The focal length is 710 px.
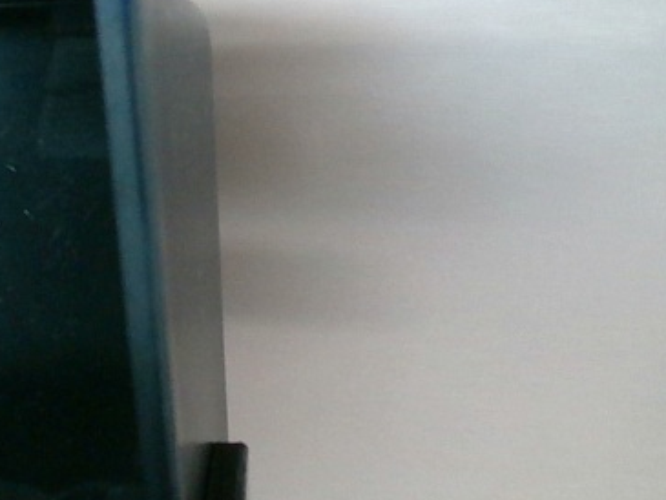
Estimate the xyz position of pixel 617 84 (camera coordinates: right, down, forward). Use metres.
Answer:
(0.104, -0.061, 0.271)

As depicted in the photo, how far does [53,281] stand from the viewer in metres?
0.210

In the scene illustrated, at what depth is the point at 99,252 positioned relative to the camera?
207mm

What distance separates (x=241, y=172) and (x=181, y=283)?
18.4cm

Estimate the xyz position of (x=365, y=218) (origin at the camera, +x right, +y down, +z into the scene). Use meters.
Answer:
(0.013, -0.013, 0.288)

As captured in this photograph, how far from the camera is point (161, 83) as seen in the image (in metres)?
0.091

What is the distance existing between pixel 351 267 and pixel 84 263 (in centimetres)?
11.9

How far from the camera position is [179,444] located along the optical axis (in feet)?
0.336

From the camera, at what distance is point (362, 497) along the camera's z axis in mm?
326

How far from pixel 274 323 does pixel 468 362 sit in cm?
8.3

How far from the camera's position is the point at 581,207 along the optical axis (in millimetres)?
285

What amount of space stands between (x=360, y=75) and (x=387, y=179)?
0.042 meters

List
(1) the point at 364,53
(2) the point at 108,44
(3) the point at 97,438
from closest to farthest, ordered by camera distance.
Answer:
(2) the point at 108,44 → (3) the point at 97,438 → (1) the point at 364,53

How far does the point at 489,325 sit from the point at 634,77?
11.0 cm

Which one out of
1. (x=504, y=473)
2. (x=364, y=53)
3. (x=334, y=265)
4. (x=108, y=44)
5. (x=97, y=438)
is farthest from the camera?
(x=504, y=473)

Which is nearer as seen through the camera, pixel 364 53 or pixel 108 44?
pixel 108 44

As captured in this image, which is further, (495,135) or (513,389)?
(513,389)

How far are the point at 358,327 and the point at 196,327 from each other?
0.611 ft

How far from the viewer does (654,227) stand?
0.941 feet

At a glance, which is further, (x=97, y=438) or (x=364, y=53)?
(x=364, y=53)

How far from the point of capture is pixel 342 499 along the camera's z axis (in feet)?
1.070

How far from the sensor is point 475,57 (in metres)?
0.268

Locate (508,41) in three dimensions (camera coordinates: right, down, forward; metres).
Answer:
(0.064, -0.077, 0.266)
